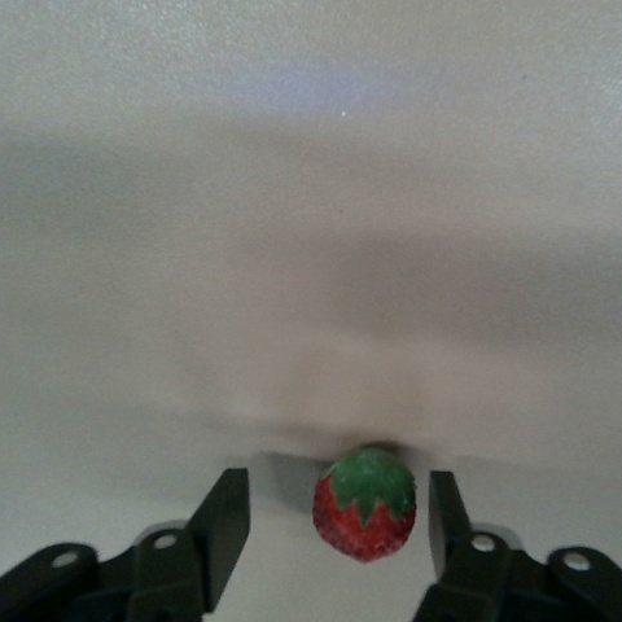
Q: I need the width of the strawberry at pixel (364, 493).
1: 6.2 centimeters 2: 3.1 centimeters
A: 2
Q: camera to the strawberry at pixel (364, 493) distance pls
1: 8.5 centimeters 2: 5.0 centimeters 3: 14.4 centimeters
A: 3
